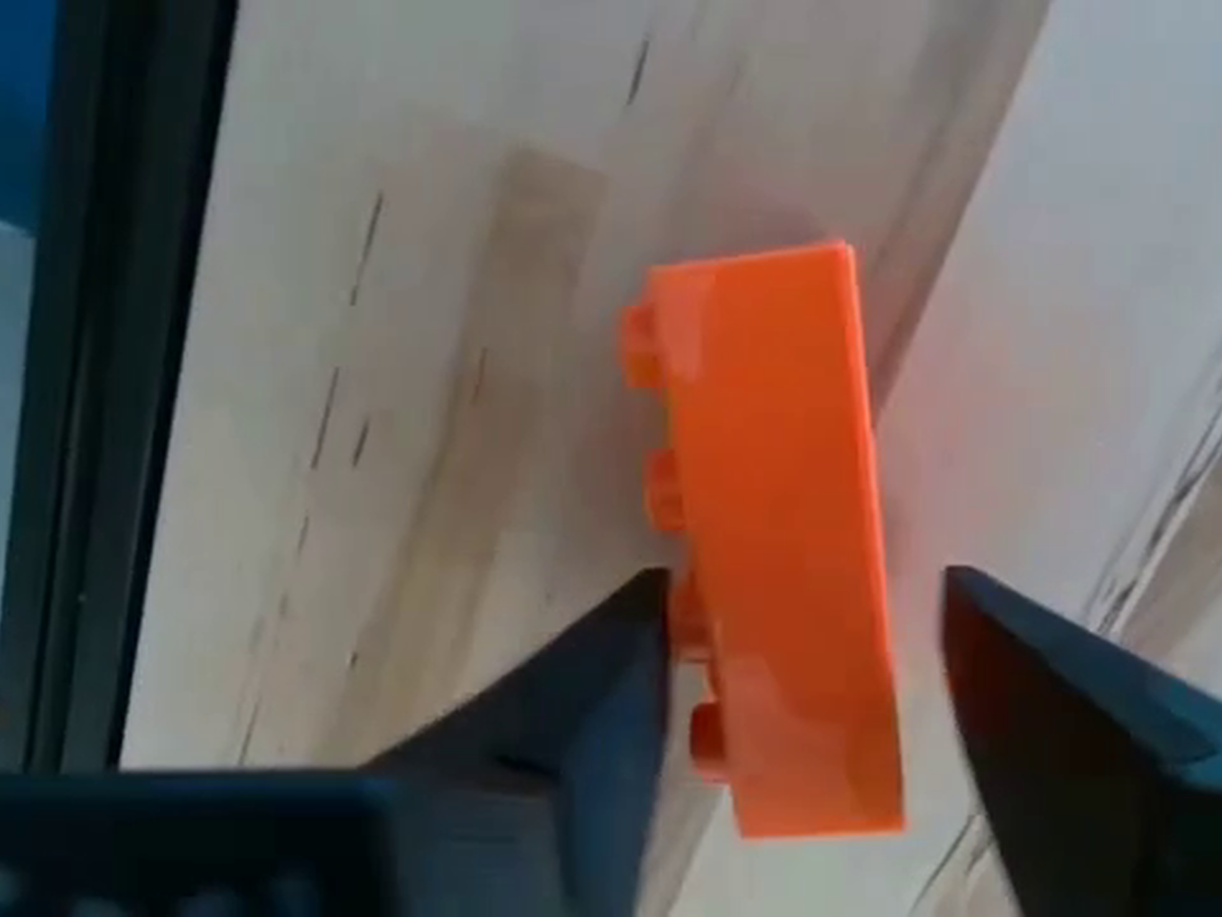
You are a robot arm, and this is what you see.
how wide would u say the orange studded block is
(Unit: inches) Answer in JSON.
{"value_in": 0.8}
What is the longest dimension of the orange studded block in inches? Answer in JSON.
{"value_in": 2.5}
